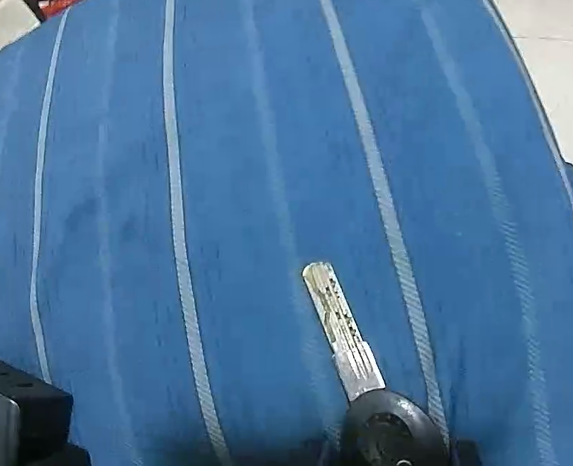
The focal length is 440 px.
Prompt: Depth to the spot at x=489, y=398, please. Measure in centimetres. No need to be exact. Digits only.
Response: 11

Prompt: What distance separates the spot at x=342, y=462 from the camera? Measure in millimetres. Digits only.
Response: 107

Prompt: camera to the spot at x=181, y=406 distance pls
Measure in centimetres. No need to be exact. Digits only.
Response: 12

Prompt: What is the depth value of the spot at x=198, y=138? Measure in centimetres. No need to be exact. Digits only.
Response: 15

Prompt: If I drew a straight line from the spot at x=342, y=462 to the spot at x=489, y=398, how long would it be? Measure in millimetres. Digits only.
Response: 46

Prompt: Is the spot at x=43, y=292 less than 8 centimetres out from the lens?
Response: no

